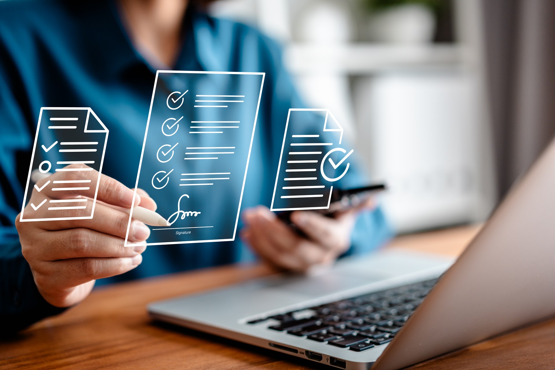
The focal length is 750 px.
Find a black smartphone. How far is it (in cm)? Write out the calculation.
Position in the image: (340, 201)
Edges: (284, 221), (385, 186)
Apparent size = √((385 - 284)² + (221 - 186)²) = 107 px
Actual size ≈ 12.3 cm
Distance = focal length × actual size / apparent size = 750 × 12.3 / 107 = 86.2 cm
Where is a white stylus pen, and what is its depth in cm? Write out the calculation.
Position in the image: (136, 211)
Edges: (31, 173), (168, 225)
Apparent size = √((168 - 31)² + (225 - 173)²) = 147 px
Actual size ≈ 12.6 cm
Distance = focal length × actual size / apparent size = 750 × 12.6 / 147 = 64.3 cm
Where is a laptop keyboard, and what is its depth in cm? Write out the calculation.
Position in the image: (355, 317)
Edges: (249, 322), (437, 280)
Apparent size = √((437 - 249)² + (322 - 280)²) = 193 px
Actual size ≈ 18.4 cm
Distance = focal length × actual size / apparent size = 750 × 18.4 / 193 = 71.5 cm
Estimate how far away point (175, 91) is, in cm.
66.4
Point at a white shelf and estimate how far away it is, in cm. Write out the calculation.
Position in the image: (369, 57)
Edges: (284, 57), (462, 56)
Apparent size = √((462 - 284)² + (57 - 56)²) = 178 px
Actual size ≈ 45.0 cm
Distance = focal length × actual size / apparent size = 750 × 45.0 / 178 = 189.6 cm
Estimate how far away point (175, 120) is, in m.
0.665
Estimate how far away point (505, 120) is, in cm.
226.0
